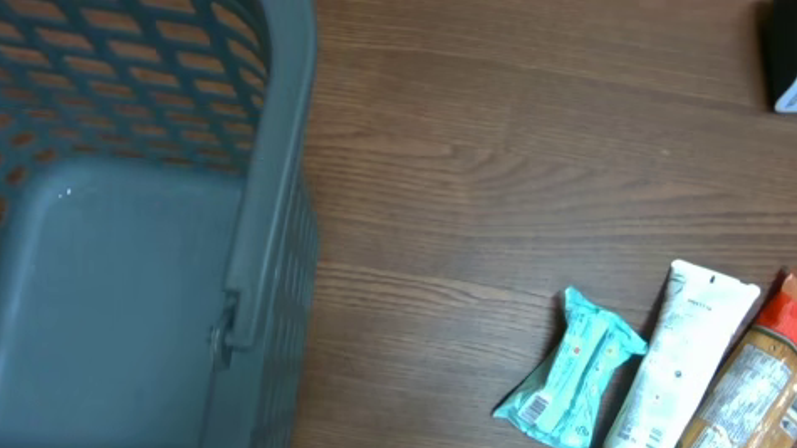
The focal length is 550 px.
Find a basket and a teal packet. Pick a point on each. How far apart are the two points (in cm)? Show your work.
Basket: at (130, 237), depth: about 43.9 cm
Teal packet: at (551, 406), depth: about 43.9 cm
Difference in the image plane: about 36.8 cm
Depth difference = 43.9 - 43.9 = 0.0 cm
Total distance = sqrt(difference in the image plane^2 + depth difference^2) = sqrt(36.8^2 + 0.0^2) = 36.8 cm
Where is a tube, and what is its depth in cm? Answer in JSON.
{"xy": [707, 304], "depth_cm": 46.4}
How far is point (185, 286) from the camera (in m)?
0.438
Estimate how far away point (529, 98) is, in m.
0.505
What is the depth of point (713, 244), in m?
0.505
